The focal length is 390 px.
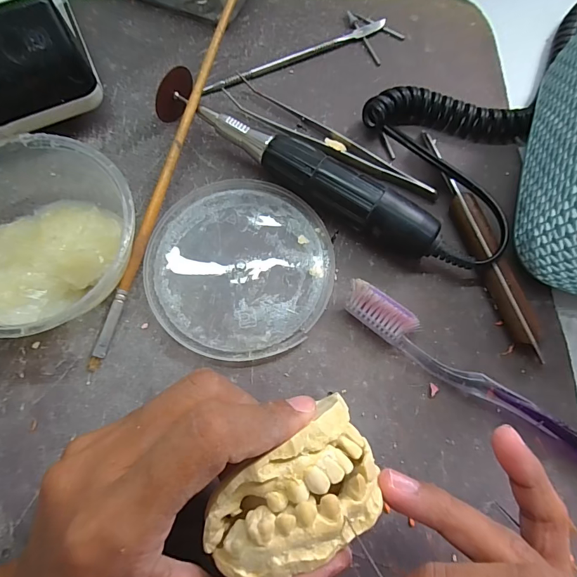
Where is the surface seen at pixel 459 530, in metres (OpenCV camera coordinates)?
(0.060, 0.085, 0.137)

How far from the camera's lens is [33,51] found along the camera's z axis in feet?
0.638

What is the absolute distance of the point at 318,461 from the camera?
13.1 cm

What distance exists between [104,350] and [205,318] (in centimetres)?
5.6

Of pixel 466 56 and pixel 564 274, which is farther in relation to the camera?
pixel 466 56

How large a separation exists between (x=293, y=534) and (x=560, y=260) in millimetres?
173

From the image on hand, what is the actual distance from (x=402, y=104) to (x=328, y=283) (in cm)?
12.1

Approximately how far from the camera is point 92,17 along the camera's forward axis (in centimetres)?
26.9

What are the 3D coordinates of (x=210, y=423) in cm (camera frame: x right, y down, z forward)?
(-2.2, 3.9, 11.2)

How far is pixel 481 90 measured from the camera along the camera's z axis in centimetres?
26.3

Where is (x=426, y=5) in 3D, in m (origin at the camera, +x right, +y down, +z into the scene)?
(0.100, -0.205, 0.282)

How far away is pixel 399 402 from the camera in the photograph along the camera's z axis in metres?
0.208

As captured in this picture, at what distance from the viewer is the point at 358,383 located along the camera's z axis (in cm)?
21.0

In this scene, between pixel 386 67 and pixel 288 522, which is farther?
pixel 386 67

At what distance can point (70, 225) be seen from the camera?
20.7 cm

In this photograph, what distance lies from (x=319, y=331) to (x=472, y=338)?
0.282 feet

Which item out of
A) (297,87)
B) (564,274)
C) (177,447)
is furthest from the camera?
(297,87)

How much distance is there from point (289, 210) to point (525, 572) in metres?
0.188

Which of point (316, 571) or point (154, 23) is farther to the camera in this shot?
point (154, 23)

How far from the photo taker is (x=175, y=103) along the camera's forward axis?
23.8 centimetres

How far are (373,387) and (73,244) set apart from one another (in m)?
0.174

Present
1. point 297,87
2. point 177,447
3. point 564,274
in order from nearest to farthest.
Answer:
point 177,447
point 564,274
point 297,87

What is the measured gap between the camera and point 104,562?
104 mm
